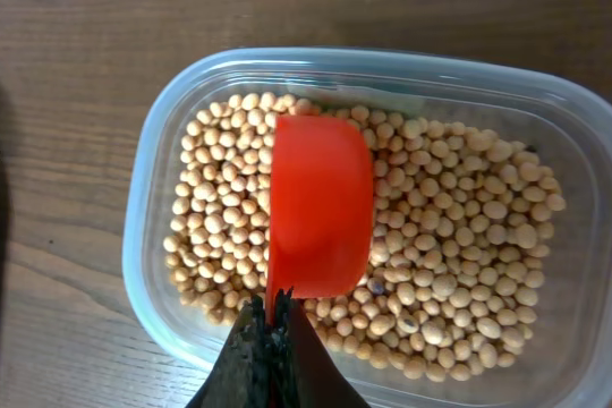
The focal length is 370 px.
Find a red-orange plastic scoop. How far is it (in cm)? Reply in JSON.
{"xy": [321, 231], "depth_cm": 10.4}
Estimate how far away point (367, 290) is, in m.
0.143
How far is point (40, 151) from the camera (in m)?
0.233
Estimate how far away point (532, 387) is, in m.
0.115
